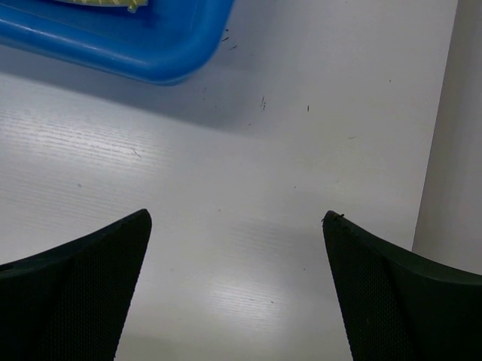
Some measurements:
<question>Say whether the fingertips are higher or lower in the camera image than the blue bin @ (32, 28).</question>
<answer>lower</answer>
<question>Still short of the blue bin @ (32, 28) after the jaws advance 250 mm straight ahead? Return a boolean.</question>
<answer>false</answer>
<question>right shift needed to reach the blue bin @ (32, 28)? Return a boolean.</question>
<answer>false</answer>
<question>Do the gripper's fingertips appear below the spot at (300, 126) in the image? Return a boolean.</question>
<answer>true</answer>
